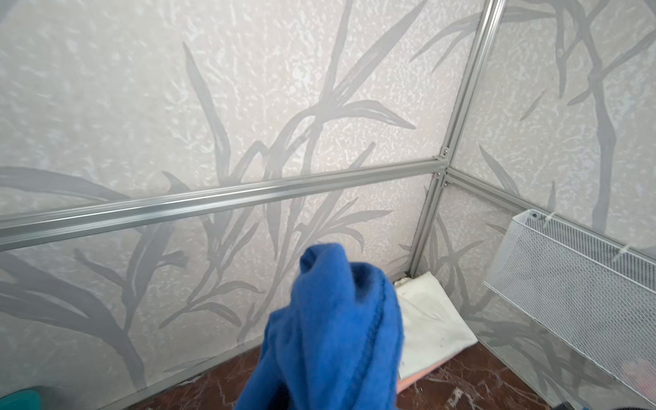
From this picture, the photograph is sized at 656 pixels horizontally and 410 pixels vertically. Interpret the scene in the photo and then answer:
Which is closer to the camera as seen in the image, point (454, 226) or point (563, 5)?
point (563, 5)

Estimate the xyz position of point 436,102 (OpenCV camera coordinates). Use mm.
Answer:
(285, -248, 702)

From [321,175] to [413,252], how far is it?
0.521m

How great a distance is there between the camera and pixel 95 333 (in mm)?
474

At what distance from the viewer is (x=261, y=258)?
1.986 feet

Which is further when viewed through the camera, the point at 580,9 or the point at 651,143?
the point at 580,9

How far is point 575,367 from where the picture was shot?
0.594m

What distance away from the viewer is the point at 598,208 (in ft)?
1.741

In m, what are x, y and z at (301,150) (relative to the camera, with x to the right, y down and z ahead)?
(-0.051, -0.101, 0.545)

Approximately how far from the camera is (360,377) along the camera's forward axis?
3.04 inches

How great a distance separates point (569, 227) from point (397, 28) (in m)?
0.529

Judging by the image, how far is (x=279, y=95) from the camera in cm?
47.8

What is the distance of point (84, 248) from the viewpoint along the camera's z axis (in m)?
0.412

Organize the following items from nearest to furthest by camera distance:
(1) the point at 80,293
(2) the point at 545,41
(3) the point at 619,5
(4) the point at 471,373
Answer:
(1) the point at 80,293, (3) the point at 619,5, (2) the point at 545,41, (4) the point at 471,373

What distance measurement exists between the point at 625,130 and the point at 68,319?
1.019 m

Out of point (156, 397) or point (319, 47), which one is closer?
point (319, 47)

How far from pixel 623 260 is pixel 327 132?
0.604 m

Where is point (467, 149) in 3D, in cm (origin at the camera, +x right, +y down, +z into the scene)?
(39.5, -14.7, 75.0)

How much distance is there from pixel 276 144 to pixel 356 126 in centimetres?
18.7

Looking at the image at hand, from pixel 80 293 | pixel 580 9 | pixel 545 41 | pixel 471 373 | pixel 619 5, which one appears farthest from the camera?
pixel 471 373

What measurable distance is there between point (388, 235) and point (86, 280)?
0.693 metres

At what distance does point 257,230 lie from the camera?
57.0cm

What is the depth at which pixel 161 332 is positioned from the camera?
21.30 inches
